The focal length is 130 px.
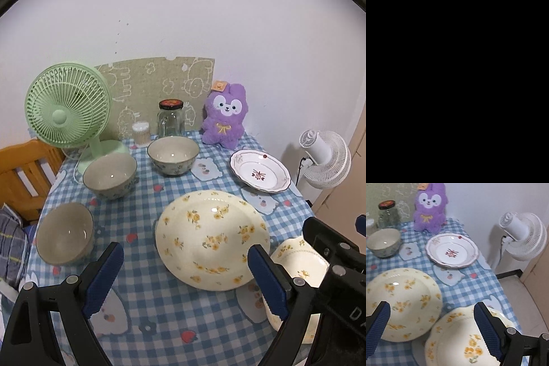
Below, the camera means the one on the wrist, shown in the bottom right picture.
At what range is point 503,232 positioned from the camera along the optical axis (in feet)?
2.844

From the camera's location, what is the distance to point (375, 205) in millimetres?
440

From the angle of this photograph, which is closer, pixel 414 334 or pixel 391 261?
pixel 414 334

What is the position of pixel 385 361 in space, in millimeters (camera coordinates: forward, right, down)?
(217, -148, 201)

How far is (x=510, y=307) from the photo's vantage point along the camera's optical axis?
0.356m

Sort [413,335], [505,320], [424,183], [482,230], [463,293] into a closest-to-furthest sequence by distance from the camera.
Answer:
[413,335] < [505,320] < [463,293] < [424,183] < [482,230]

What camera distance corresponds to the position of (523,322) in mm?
1105

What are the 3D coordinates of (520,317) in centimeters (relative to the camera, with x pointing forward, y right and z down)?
(113.6, 62.1, 41.1)

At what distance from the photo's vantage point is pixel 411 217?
565 millimetres

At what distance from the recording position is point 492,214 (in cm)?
72.0

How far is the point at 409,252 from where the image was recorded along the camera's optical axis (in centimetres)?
44.2

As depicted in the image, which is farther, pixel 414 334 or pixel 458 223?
pixel 458 223

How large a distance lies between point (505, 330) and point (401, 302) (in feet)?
0.967

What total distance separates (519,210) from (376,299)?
36.61 inches

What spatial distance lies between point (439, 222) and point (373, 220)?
11.40 inches

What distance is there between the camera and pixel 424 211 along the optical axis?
466 mm

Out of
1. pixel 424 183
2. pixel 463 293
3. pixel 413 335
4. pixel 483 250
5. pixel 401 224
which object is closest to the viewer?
pixel 413 335

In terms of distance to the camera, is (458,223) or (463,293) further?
(458,223)

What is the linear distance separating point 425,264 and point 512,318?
311mm

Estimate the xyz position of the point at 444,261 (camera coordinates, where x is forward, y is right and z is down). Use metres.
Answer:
(0.427, -0.043, -0.042)

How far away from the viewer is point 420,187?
44.2 centimetres

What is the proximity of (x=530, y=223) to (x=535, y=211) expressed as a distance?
0.337 meters

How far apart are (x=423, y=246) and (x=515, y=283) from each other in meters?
1.222
